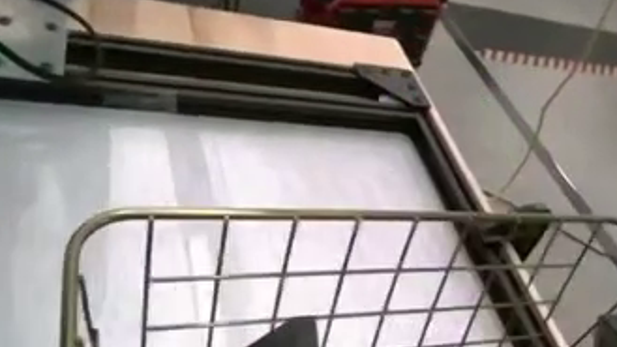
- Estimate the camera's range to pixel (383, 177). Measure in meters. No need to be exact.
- Roughly 0.54 meters from the viewpoint.
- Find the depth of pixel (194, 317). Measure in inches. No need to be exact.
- It's about 15 inches away.
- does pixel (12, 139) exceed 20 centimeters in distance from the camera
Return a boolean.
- true
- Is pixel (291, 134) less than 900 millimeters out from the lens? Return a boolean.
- true
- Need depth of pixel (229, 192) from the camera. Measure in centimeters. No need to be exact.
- Approximately 47 centimeters.
